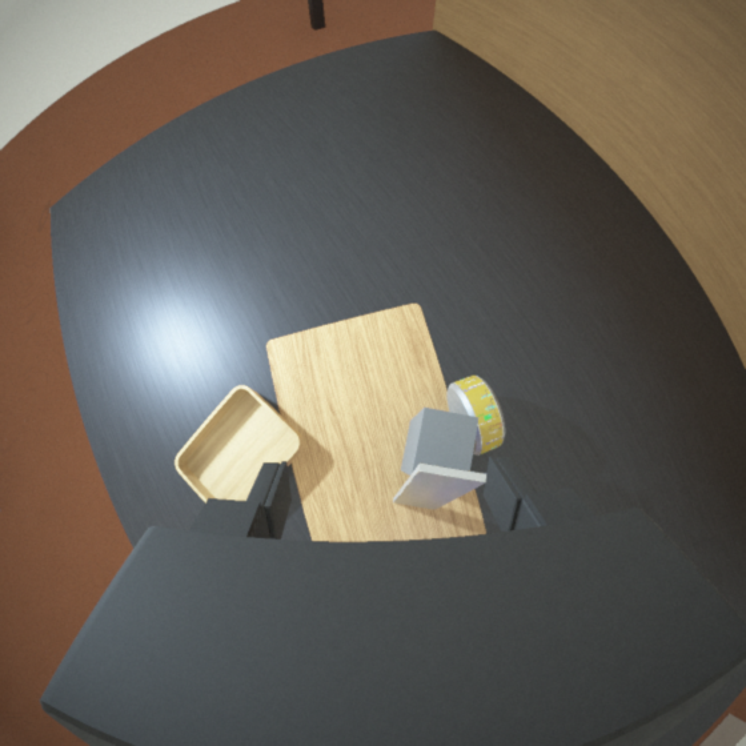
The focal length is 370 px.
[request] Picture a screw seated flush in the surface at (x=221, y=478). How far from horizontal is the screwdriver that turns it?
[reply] roughly 90°
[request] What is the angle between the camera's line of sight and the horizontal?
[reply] roughly 77°
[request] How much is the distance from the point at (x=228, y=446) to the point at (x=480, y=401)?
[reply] roughly 303 mm
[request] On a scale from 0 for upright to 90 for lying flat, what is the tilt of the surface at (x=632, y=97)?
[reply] roughly 0°
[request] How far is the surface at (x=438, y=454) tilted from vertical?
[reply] roughly 90°
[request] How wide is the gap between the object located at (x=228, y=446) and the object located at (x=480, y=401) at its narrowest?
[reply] roughly 177 mm
